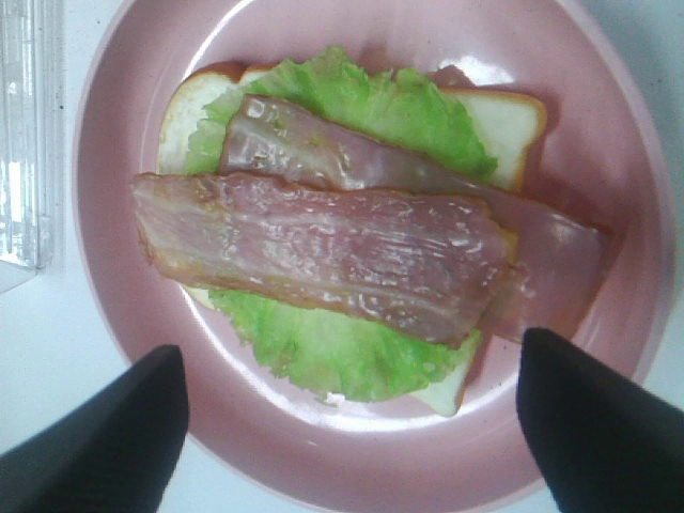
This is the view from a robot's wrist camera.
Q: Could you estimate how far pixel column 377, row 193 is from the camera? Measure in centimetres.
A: About 16 cm
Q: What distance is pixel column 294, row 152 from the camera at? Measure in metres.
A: About 0.17 m
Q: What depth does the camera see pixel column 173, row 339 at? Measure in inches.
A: About 9 in
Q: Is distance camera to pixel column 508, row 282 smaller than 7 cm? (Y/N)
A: N
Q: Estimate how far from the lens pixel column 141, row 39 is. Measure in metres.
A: About 0.19 m
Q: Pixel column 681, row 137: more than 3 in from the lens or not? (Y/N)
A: Y
